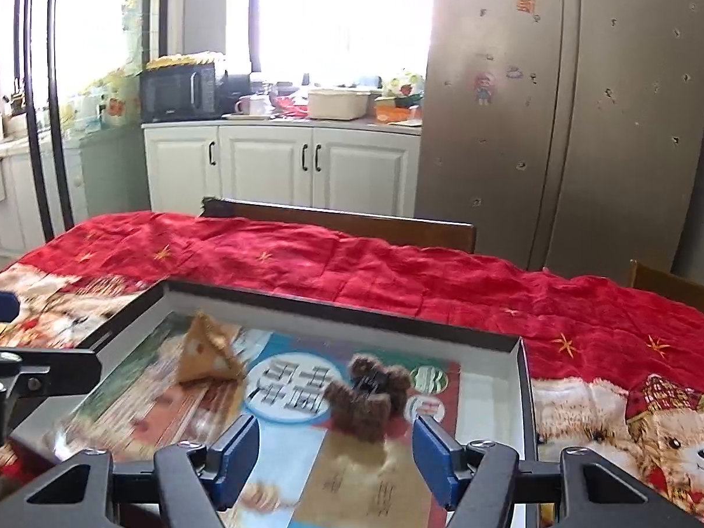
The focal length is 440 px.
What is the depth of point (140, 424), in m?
0.272
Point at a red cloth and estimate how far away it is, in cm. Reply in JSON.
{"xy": [588, 328], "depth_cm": 39.4}
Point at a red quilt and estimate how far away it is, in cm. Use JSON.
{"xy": [633, 373], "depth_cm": 32.9}
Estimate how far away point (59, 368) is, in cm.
14.2
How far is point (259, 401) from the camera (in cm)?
30.1
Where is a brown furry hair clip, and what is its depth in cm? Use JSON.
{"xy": [364, 408], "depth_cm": 26.2}
